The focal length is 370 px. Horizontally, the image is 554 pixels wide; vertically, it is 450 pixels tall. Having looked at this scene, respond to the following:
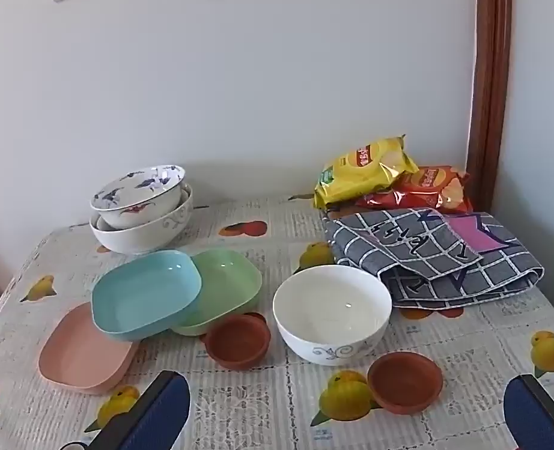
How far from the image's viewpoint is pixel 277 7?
0.60 meters

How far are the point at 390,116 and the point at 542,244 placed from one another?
39.0 centimetres

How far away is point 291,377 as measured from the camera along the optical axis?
14.26 inches

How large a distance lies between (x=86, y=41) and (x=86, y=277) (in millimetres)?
441

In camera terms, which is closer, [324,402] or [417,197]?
[324,402]

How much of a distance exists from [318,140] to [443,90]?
0.28 metres

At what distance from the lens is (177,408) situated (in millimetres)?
97

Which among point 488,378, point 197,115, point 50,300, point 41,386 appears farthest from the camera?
point 197,115

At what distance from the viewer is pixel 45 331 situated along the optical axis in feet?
1.51

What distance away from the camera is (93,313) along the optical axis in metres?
0.39

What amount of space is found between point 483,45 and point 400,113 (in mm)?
232

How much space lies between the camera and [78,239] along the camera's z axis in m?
0.70

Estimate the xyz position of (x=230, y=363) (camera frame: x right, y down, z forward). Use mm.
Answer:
(-51, 137, 354)

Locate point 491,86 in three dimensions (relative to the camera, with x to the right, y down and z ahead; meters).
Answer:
(0.417, -0.299, 0.626)

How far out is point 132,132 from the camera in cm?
68.8

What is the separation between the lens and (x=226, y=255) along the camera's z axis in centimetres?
53.1

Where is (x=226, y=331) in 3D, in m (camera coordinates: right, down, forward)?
(-0.059, 0.117, 0.399)

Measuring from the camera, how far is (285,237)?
1.985 feet

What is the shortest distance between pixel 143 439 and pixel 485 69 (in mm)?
788

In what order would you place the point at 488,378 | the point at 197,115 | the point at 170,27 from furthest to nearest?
the point at 197,115, the point at 170,27, the point at 488,378

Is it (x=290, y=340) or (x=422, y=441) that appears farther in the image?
(x=290, y=340)

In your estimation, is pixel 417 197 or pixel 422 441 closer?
pixel 422 441

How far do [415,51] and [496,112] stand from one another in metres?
0.21
